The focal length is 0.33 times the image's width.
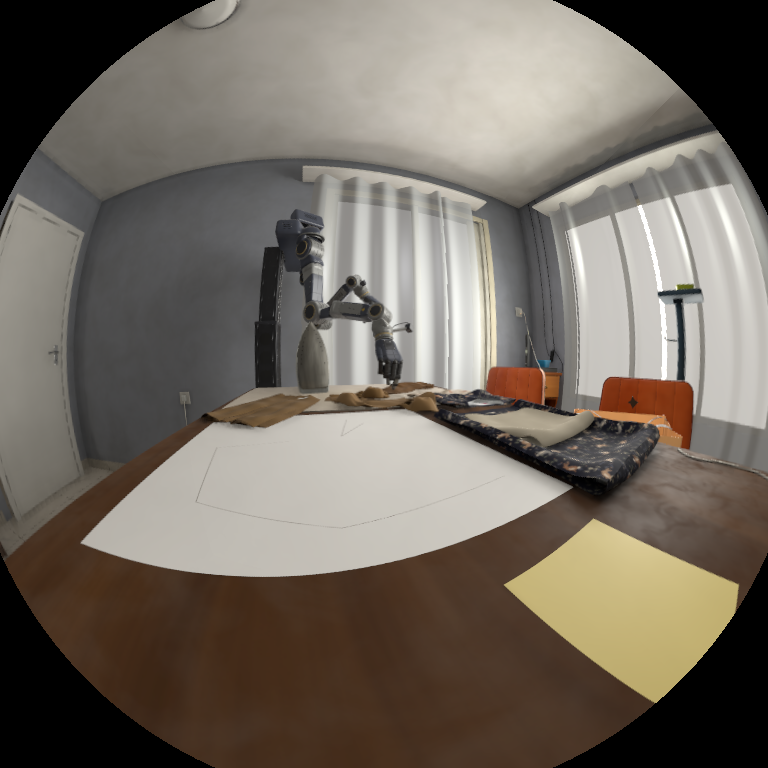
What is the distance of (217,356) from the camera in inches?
55.53

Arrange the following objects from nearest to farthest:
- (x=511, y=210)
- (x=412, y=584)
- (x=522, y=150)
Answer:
(x=412, y=584) < (x=522, y=150) < (x=511, y=210)

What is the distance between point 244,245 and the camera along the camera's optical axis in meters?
1.370

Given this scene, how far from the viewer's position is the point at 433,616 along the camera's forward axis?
0.082 meters

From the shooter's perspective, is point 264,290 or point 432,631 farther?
point 264,290

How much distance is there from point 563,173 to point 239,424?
8.826ft

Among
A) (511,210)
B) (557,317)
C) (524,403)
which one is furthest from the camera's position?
(511,210)

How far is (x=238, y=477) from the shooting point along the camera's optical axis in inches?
8.56

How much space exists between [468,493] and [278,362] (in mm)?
1150

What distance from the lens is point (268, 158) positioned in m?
1.283

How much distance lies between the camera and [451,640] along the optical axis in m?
0.067

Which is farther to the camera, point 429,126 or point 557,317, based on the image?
point 557,317

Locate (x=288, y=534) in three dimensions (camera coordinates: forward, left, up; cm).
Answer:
(14.4, 6.6, -10.4)

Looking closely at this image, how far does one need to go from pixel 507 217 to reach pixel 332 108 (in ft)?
6.138

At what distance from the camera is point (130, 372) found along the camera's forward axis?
3.926ft

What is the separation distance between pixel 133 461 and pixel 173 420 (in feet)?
5.411

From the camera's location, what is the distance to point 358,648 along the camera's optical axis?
0.065 metres

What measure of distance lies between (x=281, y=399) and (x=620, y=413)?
3.354ft

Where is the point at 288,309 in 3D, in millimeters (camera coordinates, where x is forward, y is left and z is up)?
(1515, 621, 484)

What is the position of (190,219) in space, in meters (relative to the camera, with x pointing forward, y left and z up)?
(1.202, 1.440, 1.224)

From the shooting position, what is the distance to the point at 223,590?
0.083 meters

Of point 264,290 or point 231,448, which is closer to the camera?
point 231,448

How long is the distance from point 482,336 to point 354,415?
1.750 metres
